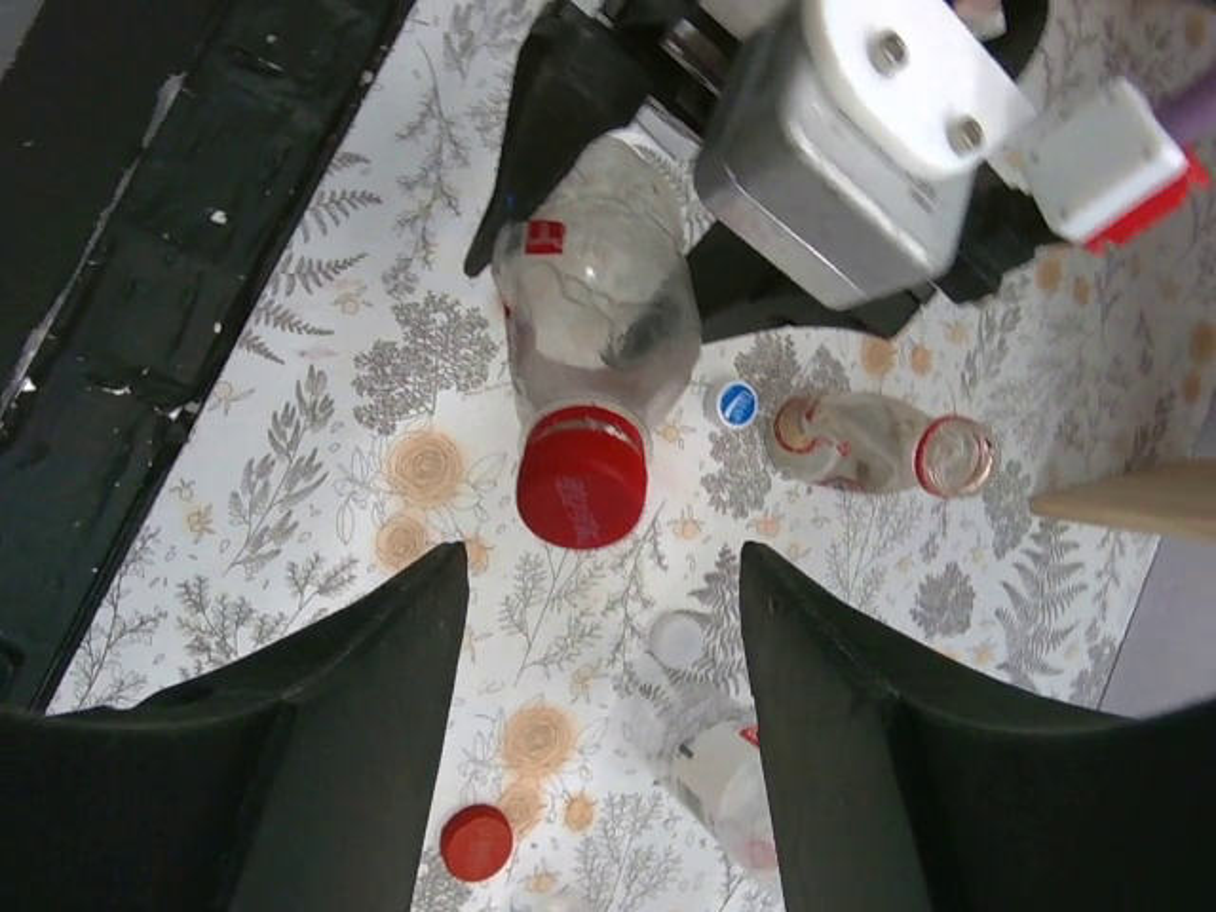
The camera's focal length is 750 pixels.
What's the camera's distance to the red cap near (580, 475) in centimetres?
16.1 centimetres
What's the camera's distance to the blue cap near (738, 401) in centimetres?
44.9 centimetres
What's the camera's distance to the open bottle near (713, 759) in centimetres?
38.1 centimetres
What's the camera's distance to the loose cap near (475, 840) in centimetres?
41.1 centimetres
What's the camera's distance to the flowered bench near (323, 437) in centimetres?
37.7 centimetres
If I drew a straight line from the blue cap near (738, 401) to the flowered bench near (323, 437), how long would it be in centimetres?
23.5 centimetres
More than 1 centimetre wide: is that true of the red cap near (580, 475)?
Yes
